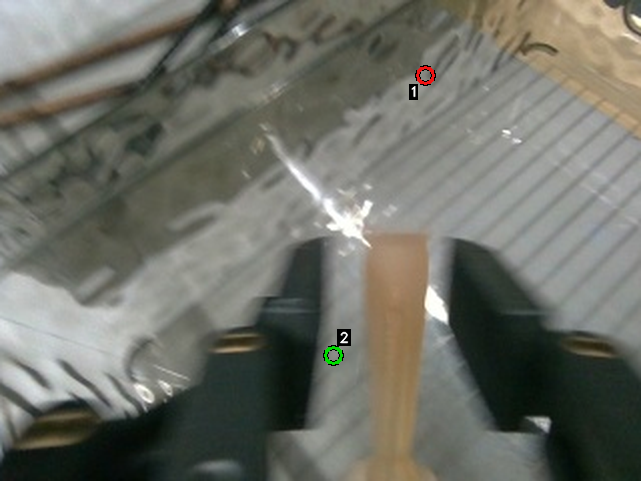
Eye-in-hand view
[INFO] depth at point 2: 16.9 cm
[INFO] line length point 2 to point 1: 12.1 cm
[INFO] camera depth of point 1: 17.9 cm
